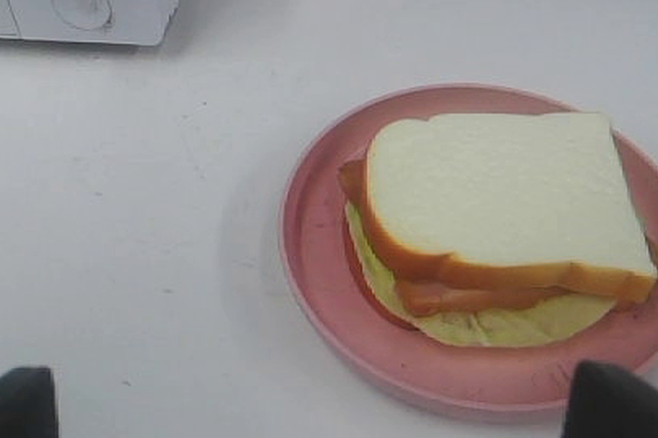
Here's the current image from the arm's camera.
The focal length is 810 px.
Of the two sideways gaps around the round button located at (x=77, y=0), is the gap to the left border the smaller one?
yes

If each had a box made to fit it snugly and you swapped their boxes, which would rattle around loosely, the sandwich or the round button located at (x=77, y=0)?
the round button

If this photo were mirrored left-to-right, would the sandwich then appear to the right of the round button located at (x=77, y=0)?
no

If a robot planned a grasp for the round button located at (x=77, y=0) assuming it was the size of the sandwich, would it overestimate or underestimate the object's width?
overestimate

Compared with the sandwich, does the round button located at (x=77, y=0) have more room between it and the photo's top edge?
no

